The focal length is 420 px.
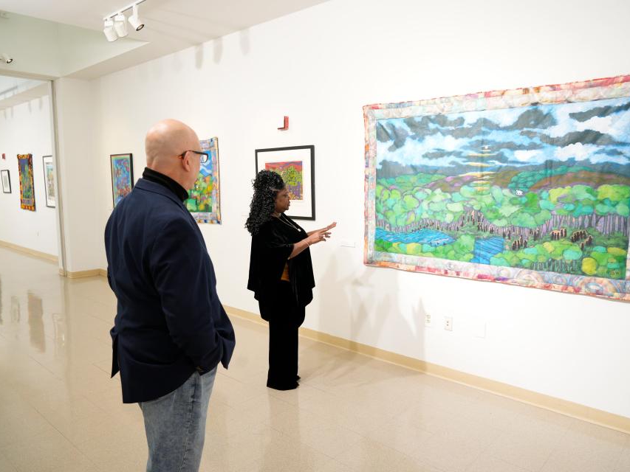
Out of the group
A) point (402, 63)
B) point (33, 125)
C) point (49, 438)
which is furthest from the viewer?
point (33, 125)

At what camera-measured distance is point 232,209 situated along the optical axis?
17.7ft

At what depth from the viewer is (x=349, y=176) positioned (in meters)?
4.07

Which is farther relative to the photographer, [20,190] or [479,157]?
[20,190]

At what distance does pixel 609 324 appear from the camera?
2764 mm

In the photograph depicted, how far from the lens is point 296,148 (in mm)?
4505

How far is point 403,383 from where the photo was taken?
3475mm

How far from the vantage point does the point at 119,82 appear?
697cm

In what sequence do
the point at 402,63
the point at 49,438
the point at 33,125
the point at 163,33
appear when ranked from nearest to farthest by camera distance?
the point at 49,438
the point at 402,63
the point at 163,33
the point at 33,125

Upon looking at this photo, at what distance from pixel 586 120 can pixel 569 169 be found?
0.33 meters

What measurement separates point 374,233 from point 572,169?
1.66m

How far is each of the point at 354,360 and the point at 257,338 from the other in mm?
1184

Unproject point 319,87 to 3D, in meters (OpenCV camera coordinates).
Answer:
(0.05, -1.49, 4.25)

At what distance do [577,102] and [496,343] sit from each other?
1.81 metres

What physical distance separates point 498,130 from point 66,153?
7.14m

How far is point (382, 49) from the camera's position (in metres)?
3.71

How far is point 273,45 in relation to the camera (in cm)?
462

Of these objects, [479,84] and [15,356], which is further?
[15,356]

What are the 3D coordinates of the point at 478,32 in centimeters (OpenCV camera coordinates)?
(122, -153, 316)

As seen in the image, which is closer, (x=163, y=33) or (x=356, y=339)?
(x=356, y=339)

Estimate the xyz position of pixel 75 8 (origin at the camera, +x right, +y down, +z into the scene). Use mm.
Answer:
(-2551, -2432, 4593)

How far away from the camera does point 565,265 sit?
9.48ft

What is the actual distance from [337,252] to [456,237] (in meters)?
1.26
